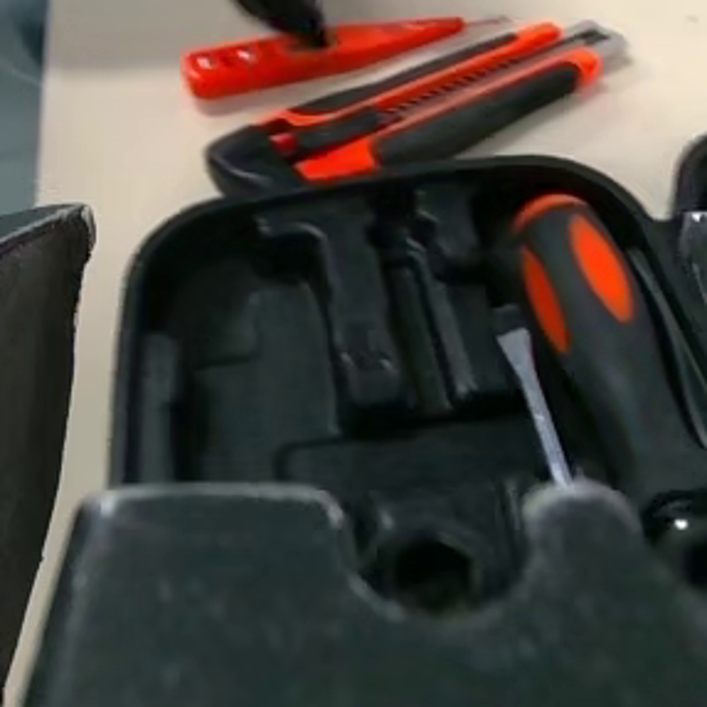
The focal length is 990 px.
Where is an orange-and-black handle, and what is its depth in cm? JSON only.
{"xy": [587, 306], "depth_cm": 23.9}
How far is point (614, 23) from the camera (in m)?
0.356
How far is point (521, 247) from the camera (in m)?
0.259
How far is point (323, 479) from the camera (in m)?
0.234
